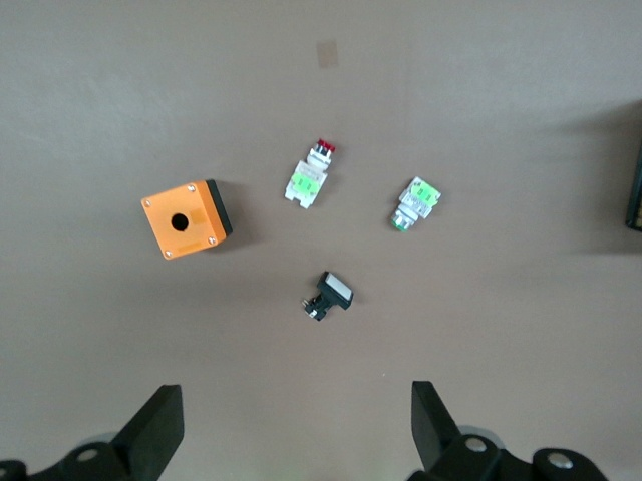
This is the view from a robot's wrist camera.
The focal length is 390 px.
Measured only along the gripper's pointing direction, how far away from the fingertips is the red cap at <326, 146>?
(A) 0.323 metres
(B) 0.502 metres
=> A
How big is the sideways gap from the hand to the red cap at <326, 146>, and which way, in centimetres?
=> right by 1.3 centimetres
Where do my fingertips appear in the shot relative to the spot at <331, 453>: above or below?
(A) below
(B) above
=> B
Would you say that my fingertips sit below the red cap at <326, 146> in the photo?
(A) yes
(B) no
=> A
